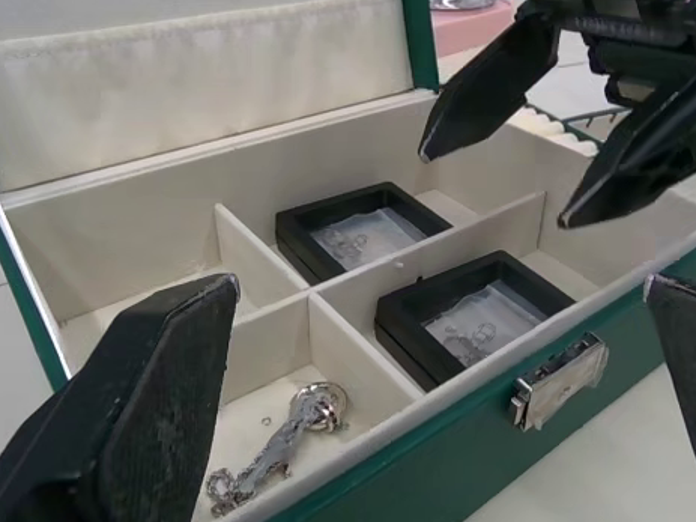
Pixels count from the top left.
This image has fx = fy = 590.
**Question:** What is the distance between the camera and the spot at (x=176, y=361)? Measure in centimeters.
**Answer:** 7.7 cm, roughly.

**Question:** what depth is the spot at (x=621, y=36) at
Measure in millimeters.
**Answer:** Approximately 190 mm.

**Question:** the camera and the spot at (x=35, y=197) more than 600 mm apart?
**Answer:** no

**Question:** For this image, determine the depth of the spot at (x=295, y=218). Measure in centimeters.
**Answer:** 29.2 cm from the camera.

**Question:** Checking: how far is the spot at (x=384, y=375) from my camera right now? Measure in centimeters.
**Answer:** 18.8 cm, roughly.

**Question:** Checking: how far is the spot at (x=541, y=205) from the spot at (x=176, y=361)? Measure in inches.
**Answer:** Estimated: 9.4 in.

